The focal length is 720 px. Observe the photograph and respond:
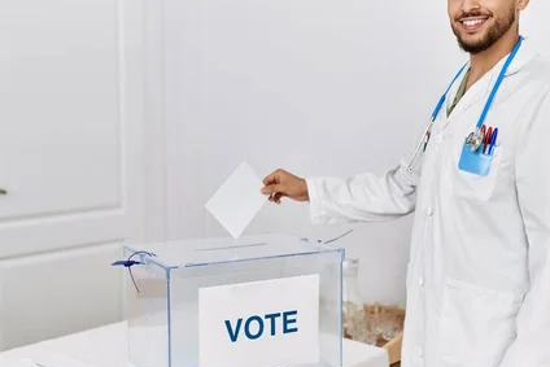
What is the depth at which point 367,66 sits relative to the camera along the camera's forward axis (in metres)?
2.65

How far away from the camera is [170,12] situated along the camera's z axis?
3.30m

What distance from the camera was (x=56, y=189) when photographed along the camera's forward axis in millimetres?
2980

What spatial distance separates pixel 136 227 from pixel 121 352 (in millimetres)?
1623

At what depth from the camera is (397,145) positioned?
8.44 ft

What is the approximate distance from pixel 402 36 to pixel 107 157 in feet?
4.57

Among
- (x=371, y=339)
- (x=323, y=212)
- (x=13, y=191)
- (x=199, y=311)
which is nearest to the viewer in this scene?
(x=199, y=311)

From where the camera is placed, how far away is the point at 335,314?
1.54 metres

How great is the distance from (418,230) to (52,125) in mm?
1795

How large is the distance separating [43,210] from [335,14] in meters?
1.40

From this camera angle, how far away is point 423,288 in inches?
64.4

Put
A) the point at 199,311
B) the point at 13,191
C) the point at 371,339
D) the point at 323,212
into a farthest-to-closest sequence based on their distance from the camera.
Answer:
the point at 13,191
the point at 371,339
the point at 323,212
the point at 199,311

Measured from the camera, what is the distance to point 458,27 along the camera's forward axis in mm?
1593

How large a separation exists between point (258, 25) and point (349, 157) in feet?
2.40

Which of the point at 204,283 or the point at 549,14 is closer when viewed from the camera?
the point at 204,283

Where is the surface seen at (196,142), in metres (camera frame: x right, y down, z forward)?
(-0.36, -0.19, 3.36)

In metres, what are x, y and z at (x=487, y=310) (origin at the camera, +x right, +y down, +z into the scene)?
(0.44, 0.26, 1.49)

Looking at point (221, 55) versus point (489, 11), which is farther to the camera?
point (221, 55)

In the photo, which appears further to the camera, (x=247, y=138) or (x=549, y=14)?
(x=247, y=138)

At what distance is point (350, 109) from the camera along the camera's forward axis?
272 centimetres

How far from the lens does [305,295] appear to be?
4.86ft

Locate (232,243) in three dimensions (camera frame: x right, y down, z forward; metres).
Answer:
(-0.09, 0.13, 1.62)

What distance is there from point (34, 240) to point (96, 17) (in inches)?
37.8
